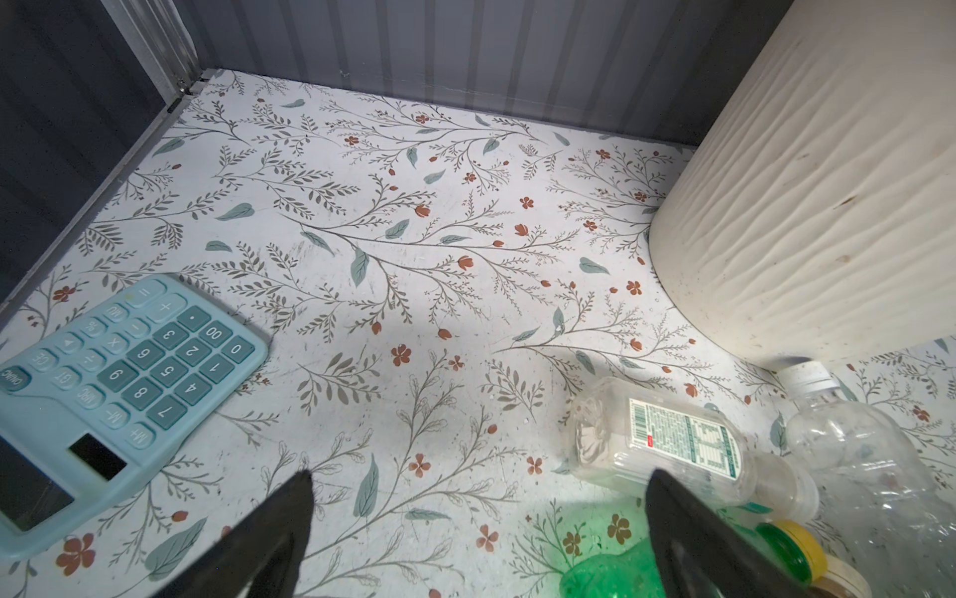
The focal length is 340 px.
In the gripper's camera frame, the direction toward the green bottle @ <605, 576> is down.
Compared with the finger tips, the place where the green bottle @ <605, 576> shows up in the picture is lower.
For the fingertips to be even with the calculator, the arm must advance 4 inches.
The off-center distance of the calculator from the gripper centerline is 9 inches left.
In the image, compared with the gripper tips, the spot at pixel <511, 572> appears lower.
